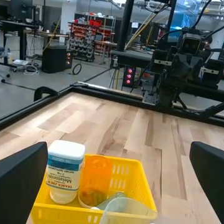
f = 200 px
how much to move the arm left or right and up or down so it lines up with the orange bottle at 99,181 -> 0.015 metres to the left; 0.137 metres down
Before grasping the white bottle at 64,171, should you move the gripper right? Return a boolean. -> False
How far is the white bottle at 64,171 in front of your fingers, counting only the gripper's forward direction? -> 0.122 metres
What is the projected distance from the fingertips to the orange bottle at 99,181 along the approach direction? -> 0.146 metres
